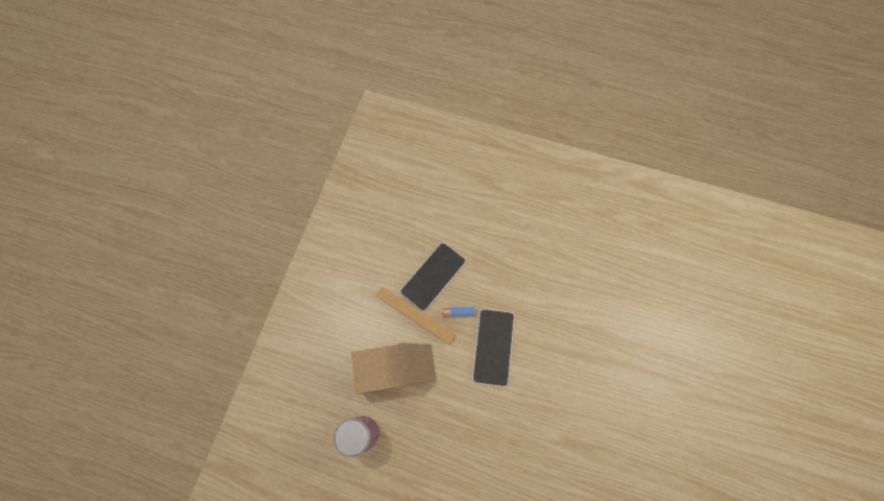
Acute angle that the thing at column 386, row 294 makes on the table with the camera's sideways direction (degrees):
33°
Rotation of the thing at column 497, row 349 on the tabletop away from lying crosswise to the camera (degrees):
82°
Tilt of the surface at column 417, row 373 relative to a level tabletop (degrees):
63°
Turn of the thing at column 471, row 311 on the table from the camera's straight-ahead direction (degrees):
88°
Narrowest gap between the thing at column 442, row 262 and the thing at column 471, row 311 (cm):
2.5 cm
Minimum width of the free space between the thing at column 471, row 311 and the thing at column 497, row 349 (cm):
0.8 cm
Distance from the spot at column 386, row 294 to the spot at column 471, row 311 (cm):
18.8 cm
